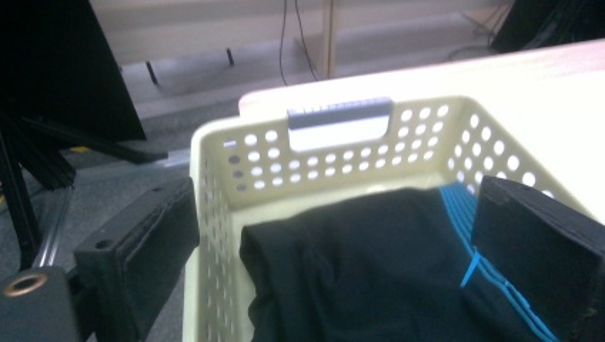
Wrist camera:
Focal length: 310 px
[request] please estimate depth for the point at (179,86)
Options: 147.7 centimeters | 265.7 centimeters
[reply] 147.7 centimeters
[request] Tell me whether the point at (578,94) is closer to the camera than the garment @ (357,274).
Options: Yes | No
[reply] No
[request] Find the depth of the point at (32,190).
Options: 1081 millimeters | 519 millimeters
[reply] 1081 millimeters
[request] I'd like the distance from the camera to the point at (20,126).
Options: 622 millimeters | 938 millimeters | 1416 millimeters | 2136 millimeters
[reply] 938 millimeters
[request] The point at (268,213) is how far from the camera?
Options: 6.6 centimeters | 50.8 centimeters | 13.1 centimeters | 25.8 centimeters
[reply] 25.8 centimeters
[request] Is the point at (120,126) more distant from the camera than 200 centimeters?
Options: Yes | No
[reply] No
